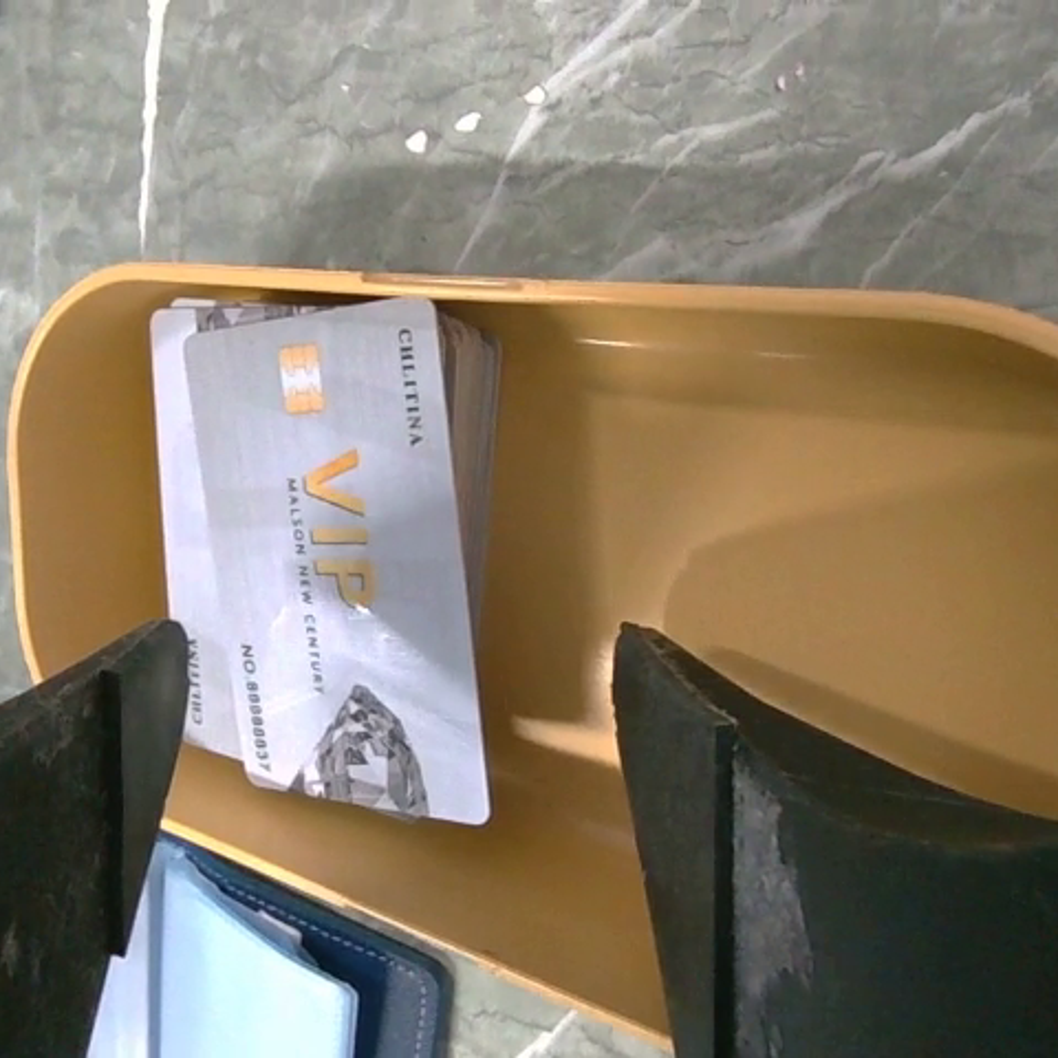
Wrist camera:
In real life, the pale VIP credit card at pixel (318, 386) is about 3.3 in long.
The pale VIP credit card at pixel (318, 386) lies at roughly 6.3 in from the camera.
